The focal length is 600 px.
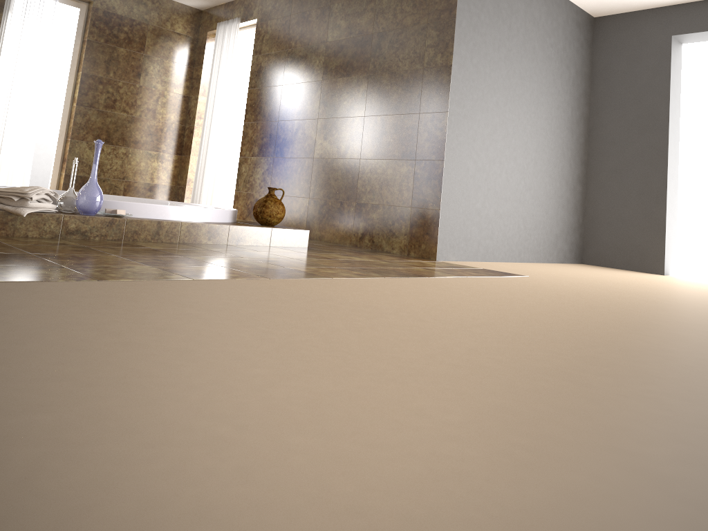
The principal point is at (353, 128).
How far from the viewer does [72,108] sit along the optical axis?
20.6 ft

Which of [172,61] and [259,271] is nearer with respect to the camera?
[259,271]

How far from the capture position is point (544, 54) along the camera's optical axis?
17.7 ft

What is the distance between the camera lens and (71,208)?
3.24 meters

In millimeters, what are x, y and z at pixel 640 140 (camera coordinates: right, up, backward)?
(2699, -112, -5627)

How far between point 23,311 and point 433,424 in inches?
38.5

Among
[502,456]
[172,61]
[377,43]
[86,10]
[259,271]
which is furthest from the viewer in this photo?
[172,61]

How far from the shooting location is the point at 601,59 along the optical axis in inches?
237

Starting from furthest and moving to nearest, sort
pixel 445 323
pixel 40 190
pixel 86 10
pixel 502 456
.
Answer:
1. pixel 86 10
2. pixel 40 190
3. pixel 445 323
4. pixel 502 456

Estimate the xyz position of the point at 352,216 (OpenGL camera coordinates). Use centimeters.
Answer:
(-1, -72, -488)

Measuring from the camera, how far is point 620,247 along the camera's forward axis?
559 centimetres

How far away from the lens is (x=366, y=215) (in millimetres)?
4772

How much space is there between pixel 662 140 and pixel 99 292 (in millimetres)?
5219

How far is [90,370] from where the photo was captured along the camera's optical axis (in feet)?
3.18

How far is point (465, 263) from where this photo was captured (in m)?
4.24

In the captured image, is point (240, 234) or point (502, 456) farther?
point (240, 234)

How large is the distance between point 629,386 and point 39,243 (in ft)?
8.28

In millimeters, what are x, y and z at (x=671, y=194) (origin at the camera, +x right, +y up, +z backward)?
(2911, -610, -5474)

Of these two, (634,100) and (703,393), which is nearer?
(703,393)

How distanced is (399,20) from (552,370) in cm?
384

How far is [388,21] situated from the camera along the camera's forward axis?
4.96 meters

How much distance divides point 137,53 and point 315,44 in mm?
2337

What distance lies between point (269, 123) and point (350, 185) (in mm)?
1349
